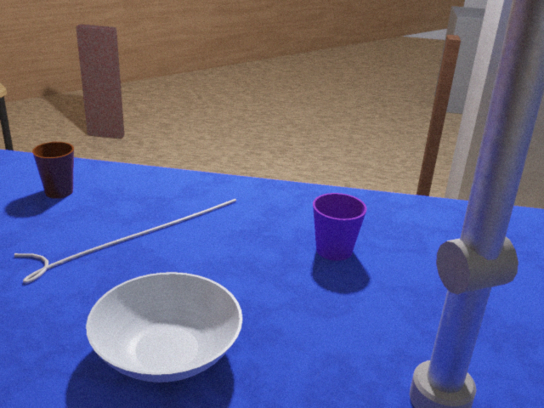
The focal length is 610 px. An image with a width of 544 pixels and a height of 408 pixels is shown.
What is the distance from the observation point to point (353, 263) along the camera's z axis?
915 mm

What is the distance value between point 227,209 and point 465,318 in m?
0.521

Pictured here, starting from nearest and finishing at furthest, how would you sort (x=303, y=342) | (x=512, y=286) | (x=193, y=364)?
(x=193, y=364) < (x=303, y=342) < (x=512, y=286)

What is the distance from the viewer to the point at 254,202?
3.484 feet

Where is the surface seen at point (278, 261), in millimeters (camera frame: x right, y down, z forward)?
(10, 86, 911)

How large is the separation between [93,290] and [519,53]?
61.0 centimetres

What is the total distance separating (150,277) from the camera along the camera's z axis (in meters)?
0.779

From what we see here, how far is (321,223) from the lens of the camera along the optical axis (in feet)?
2.918

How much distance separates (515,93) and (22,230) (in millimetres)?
755

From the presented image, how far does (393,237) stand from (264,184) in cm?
27.0

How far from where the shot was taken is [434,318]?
0.814 m

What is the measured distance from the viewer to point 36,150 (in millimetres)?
1025

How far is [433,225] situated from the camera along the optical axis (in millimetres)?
1025

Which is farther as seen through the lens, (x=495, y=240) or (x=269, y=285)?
(x=269, y=285)

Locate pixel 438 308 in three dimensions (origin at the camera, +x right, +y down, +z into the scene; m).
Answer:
(0.228, 0.144, 0.832)

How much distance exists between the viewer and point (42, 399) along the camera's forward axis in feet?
2.172

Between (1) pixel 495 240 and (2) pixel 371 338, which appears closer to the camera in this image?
(1) pixel 495 240
